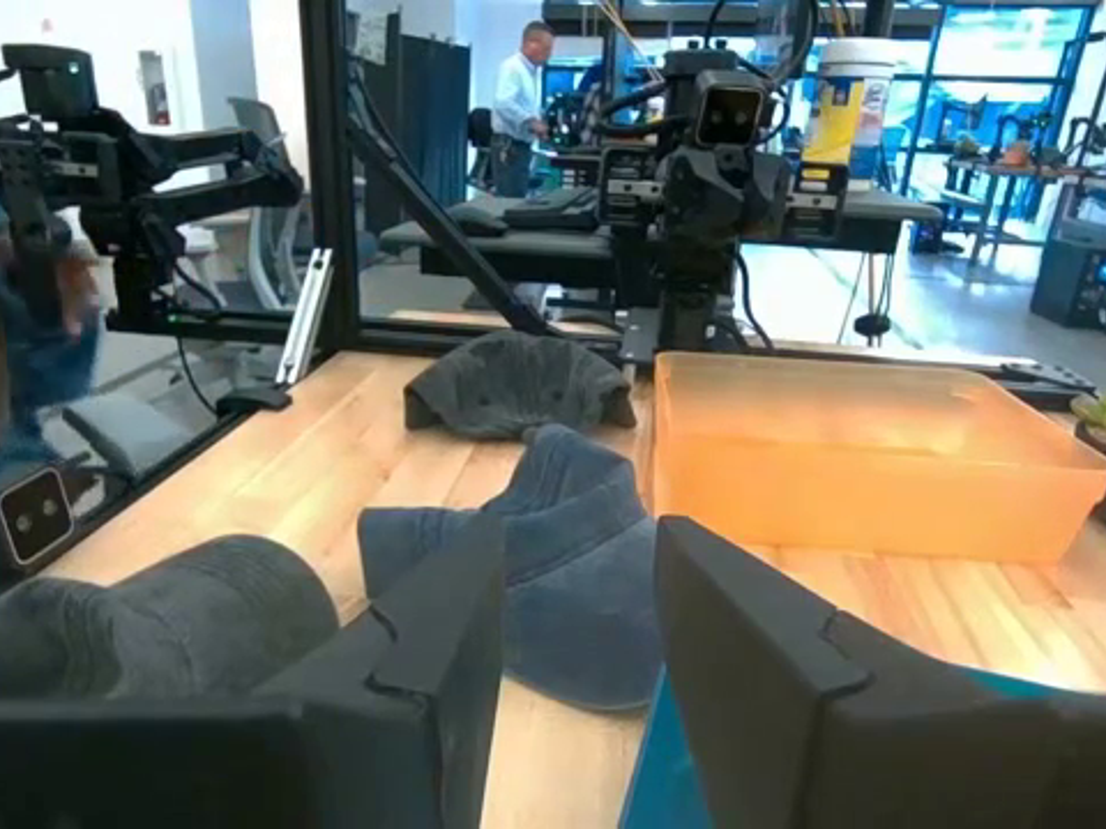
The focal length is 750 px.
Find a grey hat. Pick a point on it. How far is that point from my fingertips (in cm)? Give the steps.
Where the fingertips would meet: at (591, 545), depth: about 10.9 cm
Grey hat: at (519, 381), depth: about 63.7 cm
Ahead = object depth - fingertip depth = 63.7 - 10.9 = 52.8 cm
Right of the fingertips: about -1.0 cm
Down from the fingertips: about -5.0 cm
Distance = sqrt(ahead^2 + right^2 + down^2) = sqrt(52.8^2 + (-1.0)^2 + (-5.0)^2) = 53.0 cm
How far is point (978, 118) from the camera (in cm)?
426.9
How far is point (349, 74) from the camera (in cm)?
71.0
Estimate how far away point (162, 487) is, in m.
0.505
